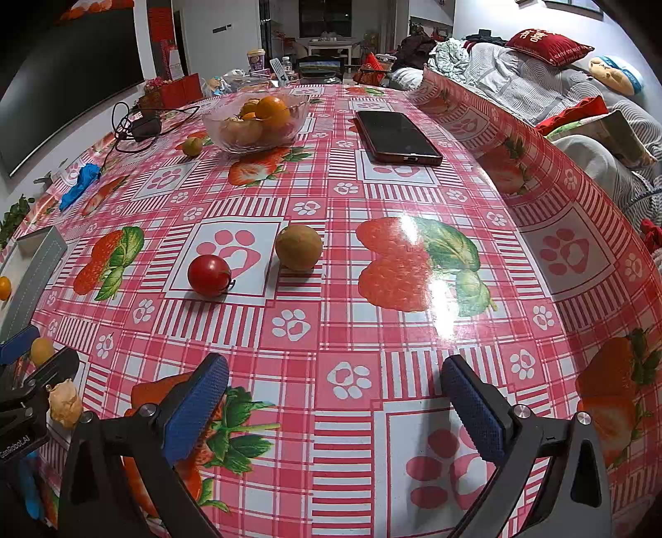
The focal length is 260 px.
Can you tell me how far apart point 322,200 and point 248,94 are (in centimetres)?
22.7

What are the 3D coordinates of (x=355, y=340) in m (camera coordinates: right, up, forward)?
(0.010, -0.028, 0.121)

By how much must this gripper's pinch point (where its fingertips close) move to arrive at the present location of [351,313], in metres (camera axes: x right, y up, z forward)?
(0.008, 0.021, 0.001)

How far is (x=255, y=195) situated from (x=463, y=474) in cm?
22.7

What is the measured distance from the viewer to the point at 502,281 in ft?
0.46

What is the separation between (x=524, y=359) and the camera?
0.356ft

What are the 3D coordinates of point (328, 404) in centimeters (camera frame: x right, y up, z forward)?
(-0.2, -5.3, 10.3)

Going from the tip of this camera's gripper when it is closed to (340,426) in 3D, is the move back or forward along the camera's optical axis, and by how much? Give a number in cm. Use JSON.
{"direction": "back", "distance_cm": 3.2}

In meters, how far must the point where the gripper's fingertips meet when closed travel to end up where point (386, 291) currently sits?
0.04

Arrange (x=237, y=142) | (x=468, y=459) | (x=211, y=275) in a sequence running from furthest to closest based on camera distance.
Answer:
(x=237, y=142) → (x=211, y=275) → (x=468, y=459)

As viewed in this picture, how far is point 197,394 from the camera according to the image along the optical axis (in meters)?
0.08

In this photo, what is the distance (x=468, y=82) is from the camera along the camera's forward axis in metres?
1.37

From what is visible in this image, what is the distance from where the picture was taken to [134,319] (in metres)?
0.12

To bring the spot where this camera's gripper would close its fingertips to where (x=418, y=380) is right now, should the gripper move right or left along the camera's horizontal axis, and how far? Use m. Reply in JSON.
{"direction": "right", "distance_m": 0.038}

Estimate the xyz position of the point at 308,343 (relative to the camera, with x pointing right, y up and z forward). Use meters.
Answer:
(-0.012, -0.029, 0.120)

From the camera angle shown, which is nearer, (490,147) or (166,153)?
(490,147)

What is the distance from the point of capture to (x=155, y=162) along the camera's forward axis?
0.26 m

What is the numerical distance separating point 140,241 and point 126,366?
11.1cm

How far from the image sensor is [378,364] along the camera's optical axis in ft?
0.37

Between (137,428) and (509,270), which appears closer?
(137,428)

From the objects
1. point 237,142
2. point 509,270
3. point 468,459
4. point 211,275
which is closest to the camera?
point 468,459

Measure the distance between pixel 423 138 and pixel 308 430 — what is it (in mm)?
301

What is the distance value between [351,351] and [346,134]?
0.26m

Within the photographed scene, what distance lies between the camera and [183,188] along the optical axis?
0.677ft

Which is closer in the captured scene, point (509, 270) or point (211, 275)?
point (211, 275)

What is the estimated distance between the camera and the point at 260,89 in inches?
26.34

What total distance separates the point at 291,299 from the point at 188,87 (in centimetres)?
296.6
